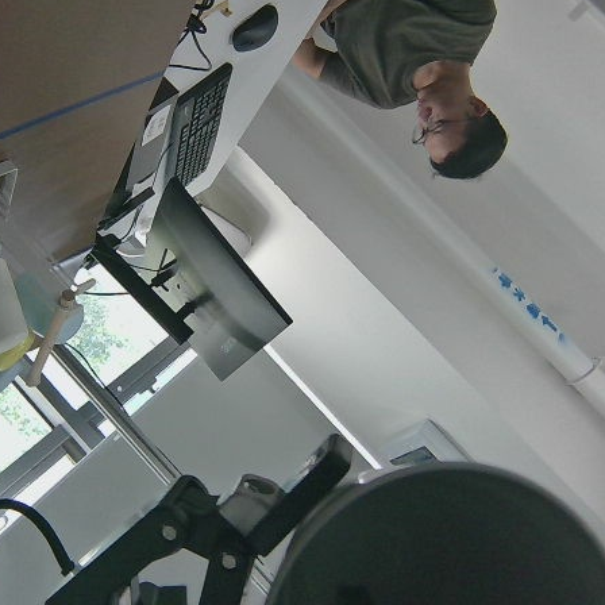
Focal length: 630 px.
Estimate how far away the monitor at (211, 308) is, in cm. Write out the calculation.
Real size ≈ 31.4 cm
Edges: (149, 233), (251, 355)
Size in pixels = √((251 − 149)² + (355 − 233)²) = 159 px
Distance = focal length × real size ÷ size in pixels = 630 × 31.4 ÷ 159 = 124.4 cm
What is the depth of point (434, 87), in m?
1.713
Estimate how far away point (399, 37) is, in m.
1.682
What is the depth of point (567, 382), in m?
2.459
